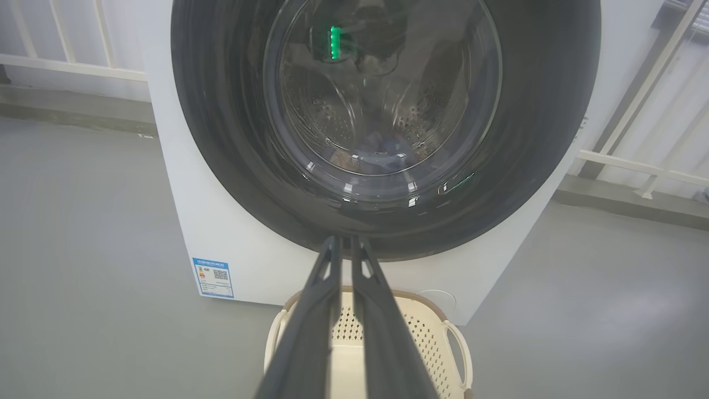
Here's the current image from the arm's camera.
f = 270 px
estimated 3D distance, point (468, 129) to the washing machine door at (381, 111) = 12.2 centimetres.
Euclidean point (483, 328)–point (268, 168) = 62.0 centimetres.
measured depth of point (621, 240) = 115.2 centimetres.
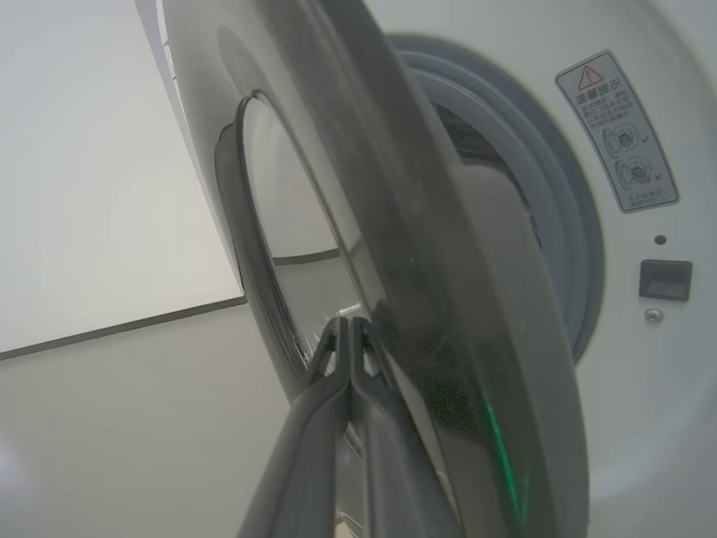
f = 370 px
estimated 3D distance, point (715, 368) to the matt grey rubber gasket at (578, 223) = 10.4 centimetres.
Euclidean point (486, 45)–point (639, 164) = 10.7 centimetres.
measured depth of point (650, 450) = 23.1 centimetres.
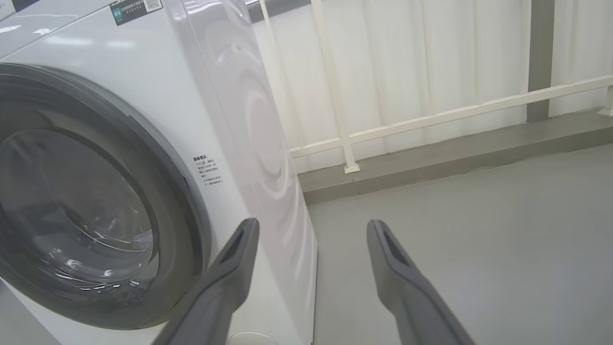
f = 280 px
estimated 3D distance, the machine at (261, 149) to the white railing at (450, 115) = 106.3 centimetres.
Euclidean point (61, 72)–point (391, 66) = 121.2 centimetres.
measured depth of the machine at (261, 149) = 57.5 centimetres.
